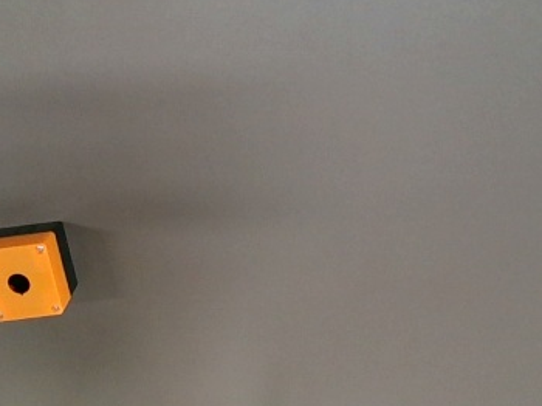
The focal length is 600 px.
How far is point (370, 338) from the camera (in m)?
0.686
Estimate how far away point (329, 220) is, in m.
0.635
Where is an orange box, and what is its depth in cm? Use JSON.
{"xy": [25, 268], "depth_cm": 58.2}
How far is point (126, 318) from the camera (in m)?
0.671
